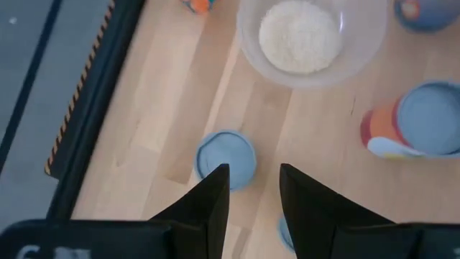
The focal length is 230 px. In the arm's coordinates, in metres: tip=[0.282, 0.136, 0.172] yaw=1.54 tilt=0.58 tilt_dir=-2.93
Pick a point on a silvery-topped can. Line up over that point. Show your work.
Silvery-topped can: pixel (425, 15)
Where the gripper would land: (264, 178)
Gap right in the picture ≈ 0.182 m
Gap up in the picture ≈ 0.173 m
Picture right, in the arm's axes = (cos(yaw), sin(yaw)) = (cos(1.54), sin(1.54)) = (0.031, 1.000)
Picture up, in the arm's axes = (-sin(yaw), cos(yaw)) = (-1.000, 0.031)
Move = gap right × picture right + gap up × picture up = 0.182 × (0.031, 1.000) + 0.173 × (-1.000, 0.031) = (-0.167, 0.187) m
Goal = tip + move = (0.282, 0.136) + (-0.167, 0.187) = (0.115, 0.323) m
Distance to move = √((-0.167)² + 0.187²) = 0.251 m
Lined up before the move (within 0.02 m)? 0.251 ≥ 0.02, so no
